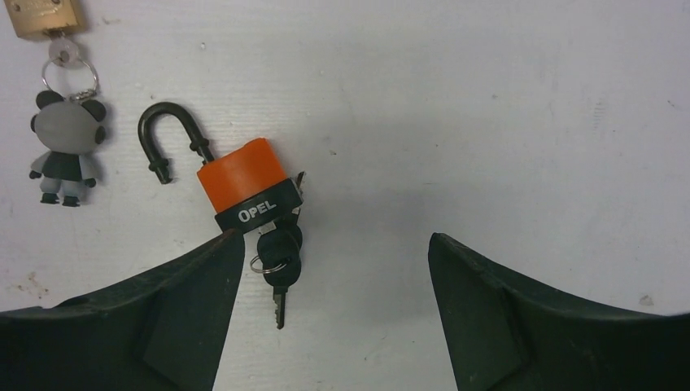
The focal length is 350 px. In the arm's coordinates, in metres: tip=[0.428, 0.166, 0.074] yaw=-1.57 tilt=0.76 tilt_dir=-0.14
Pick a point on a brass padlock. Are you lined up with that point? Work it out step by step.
Brass padlock: at (41, 18)
Going straight down, the gripper lands at: (322, 212)
Gap right in the picture ≈ -0.138 m
Gap up in the picture ≈ 0.100 m
Picture right, in the arm's axes = (cos(yaw), sin(yaw)) = (cos(-1.57), sin(-1.57)) = (0.001, -1.000)
Picture up, in the arm's axes = (-sin(yaw), cos(yaw)) = (1.000, 0.001)
Move = gap right × picture right + gap up × picture up = -0.138 × (0.001, -1.000) + 0.100 × (1.000, 0.001) = (0.100, 0.138) m
New position = tip + move = (0.428, 0.166) + (0.100, 0.138) = (0.528, 0.304) m
Distance to move = √(0.100² + 0.138²) = 0.170 m
Lined up (within 0.02 m)? 0.170 ≥ 0.02, so no
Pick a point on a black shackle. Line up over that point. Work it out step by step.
Black shackle: at (166, 107)
Going straight down, the gripper lands at: (322, 212)
Gap right in the picture ≈ -0.084 m
Gap up in the picture ≈ 0.059 m
Picture right, in the arm's axes = (cos(yaw), sin(yaw)) = (cos(-1.57), sin(-1.57)) = (0.001, -1.000)
Picture up, in the arm's axes = (-sin(yaw), cos(yaw)) = (1.000, 0.001)
Move = gap right × picture right + gap up × picture up = -0.084 × (0.001, -1.000) + 0.059 × (1.000, 0.001) = (0.059, 0.084) m
New position = tip + move = (0.428, 0.166) + (0.059, 0.084) = (0.487, 0.250) m
Distance to move = √(0.059² + 0.084²) = 0.103 m
Lined up before moving (within 0.02 m)? 0.103 ≥ 0.02, so no
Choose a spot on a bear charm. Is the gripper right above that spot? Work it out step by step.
Bear charm: at (67, 128)
Going straight down, the gripper lands at: (322, 212)
Gap right in the picture ≈ -0.129 m
Gap up in the picture ≈ 0.047 m
Picture right, in the arm's axes = (cos(yaw), sin(yaw)) = (cos(-1.57), sin(-1.57)) = (0.001, -1.000)
Picture up, in the arm's axes = (-sin(yaw), cos(yaw)) = (1.000, 0.001)
Move = gap right × picture right + gap up × picture up = -0.129 × (0.001, -1.000) + 0.047 × (1.000, 0.001) = (0.047, 0.129) m
New position = tip + move = (0.428, 0.166) + (0.047, 0.129) = (0.475, 0.295) m
Distance to move = √(0.047² + 0.129²) = 0.137 m
Lined up (within 0.02 m)? 0.137 ≥ 0.02, so no
